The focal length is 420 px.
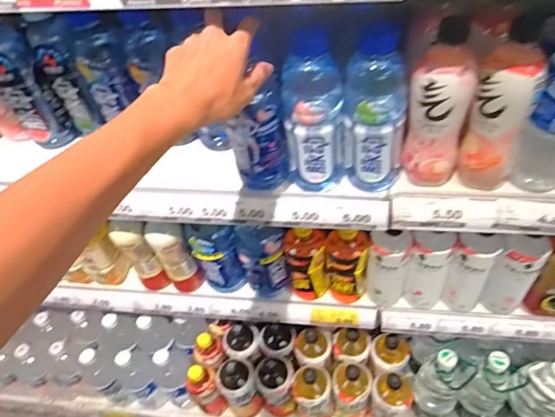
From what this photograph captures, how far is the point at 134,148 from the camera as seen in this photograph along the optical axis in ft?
0.985

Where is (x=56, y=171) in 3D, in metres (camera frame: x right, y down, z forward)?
(-0.140, -0.024, 0.273)

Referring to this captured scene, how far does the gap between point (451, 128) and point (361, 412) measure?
775 mm

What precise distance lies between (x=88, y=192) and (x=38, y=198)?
0.028m

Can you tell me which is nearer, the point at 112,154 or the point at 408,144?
the point at 112,154

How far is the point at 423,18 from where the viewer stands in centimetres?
48.8

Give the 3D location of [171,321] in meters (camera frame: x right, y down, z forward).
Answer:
(-0.260, 0.280, 1.054)

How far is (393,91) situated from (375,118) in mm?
35

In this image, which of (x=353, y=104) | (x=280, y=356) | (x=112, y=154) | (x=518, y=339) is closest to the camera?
(x=112, y=154)

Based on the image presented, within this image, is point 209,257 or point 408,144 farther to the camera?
point 209,257

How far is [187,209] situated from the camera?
23.62 inches

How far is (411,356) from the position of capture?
3.080 feet

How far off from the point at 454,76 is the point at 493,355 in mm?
573

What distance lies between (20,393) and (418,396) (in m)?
1.048

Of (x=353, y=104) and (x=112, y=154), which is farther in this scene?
(x=353, y=104)

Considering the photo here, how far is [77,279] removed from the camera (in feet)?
2.926

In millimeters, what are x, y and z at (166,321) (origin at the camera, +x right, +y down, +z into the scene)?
(-273, 279, 1056)

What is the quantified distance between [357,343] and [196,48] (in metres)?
0.790

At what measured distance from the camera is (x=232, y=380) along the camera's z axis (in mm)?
932

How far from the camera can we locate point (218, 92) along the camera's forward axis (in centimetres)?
36.4

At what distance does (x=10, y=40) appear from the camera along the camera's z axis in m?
0.610

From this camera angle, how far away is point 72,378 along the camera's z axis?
1044 millimetres

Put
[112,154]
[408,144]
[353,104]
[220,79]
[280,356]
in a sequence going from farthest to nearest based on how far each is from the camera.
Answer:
[280,356]
[408,144]
[353,104]
[220,79]
[112,154]
